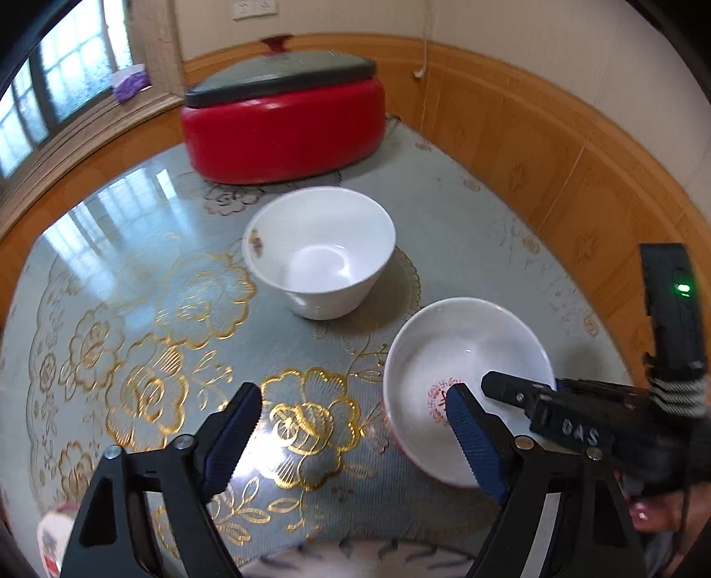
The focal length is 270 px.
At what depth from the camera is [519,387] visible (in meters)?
0.140

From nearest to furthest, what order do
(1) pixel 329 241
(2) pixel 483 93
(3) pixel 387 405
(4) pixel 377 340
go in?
(3) pixel 387 405, (4) pixel 377 340, (1) pixel 329 241, (2) pixel 483 93

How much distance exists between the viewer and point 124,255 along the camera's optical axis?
0.259 m

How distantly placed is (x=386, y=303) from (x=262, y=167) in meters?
0.222

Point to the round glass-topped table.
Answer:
(133,276)

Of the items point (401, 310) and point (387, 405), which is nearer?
point (387, 405)

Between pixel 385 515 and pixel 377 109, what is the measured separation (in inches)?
17.16

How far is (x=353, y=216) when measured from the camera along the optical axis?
21.7cm

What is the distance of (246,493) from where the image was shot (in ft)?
0.494

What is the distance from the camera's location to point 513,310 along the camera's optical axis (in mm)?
233

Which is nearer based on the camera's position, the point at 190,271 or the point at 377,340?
the point at 377,340

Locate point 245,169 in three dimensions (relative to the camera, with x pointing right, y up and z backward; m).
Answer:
(-0.132, 0.172, -0.284)

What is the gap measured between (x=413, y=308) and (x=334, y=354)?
77 mm

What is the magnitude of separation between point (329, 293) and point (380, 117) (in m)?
0.300

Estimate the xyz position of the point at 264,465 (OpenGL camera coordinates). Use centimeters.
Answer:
(-6.3, -10.9, -16.3)

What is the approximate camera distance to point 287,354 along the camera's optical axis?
207mm

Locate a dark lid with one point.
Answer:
[296, 72]

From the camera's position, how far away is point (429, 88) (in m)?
1.002

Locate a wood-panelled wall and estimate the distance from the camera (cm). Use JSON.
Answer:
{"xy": [556, 178], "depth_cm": 68.4}

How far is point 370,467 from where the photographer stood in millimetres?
166
